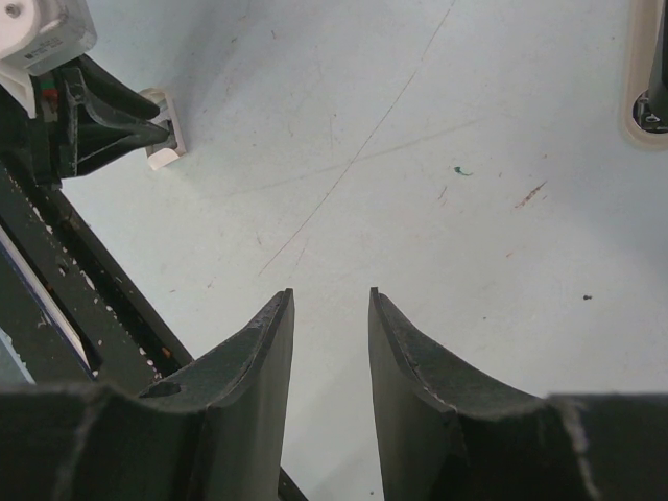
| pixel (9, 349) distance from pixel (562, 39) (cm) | 55.5 |
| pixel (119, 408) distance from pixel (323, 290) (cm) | 30.0 |
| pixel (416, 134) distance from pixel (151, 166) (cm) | 22.1 |
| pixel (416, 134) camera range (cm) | 31.2 |
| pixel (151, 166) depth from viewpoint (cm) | 37.8 |
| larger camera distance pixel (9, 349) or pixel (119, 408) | pixel (9, 349) |
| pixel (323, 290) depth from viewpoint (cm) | 33.4 |
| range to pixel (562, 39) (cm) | 28.0 |
